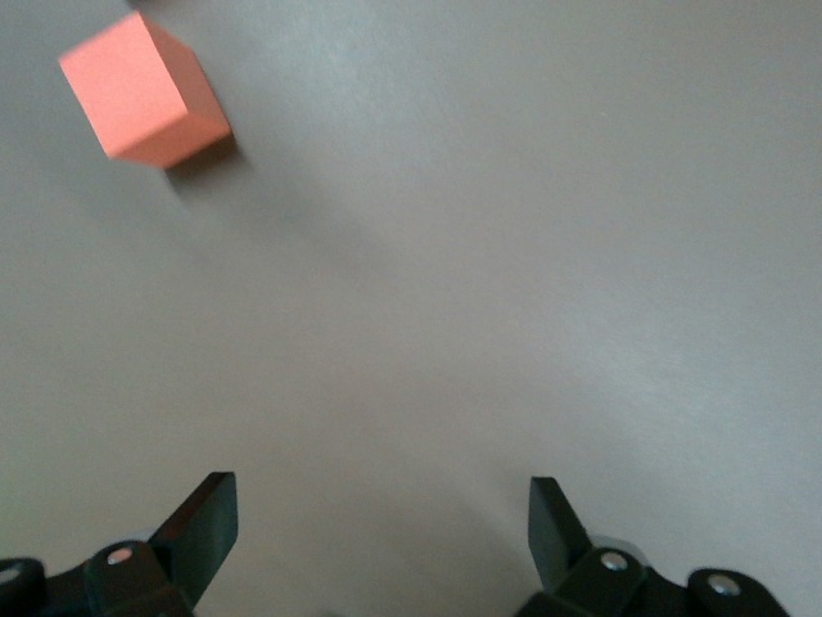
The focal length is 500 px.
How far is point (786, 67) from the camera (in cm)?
31.6
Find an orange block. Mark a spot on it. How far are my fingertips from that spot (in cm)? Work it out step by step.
Where the fingertips would meet: at (383, 502), depth ≈ 16.4 cm
Orange block: at (141, 89), depth ≈ 29.3 cm
Ahead = object depth - fingertip depth = 29.3 - 16.4 = 12.9 cm
Right of the fingertips ≈ -15.2 cm
Down from the fingertips ≈ -19.6 cm
Distance = √(ahead² + right² + down²) = √(12.9² + (-15.2)² + (-19.6)²) = 28.0 cm
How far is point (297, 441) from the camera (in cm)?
38.3
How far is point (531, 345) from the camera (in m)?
0.36
